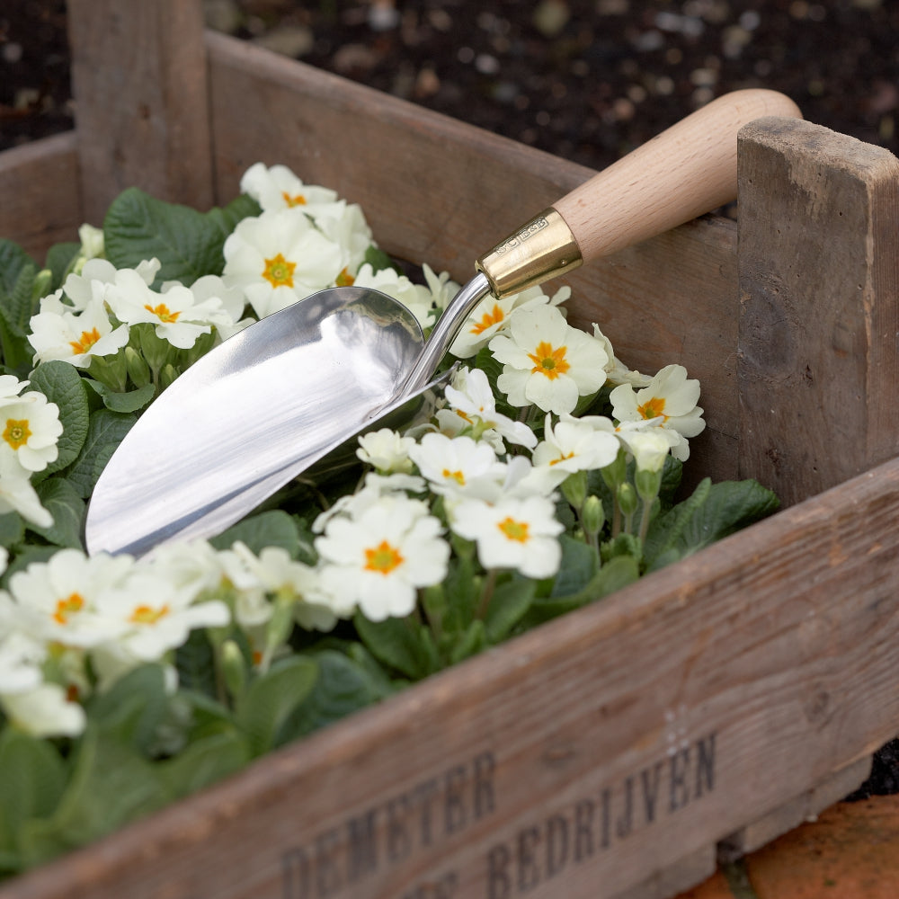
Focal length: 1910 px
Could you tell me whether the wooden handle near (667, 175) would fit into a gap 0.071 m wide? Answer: Yes
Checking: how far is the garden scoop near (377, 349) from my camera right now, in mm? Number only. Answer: 686
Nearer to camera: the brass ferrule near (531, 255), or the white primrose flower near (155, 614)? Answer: white primrose flower
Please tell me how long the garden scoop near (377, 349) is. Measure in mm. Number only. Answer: 282
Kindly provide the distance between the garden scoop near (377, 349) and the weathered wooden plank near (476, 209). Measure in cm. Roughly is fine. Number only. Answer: 9
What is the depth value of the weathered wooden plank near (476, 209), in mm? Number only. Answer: 750
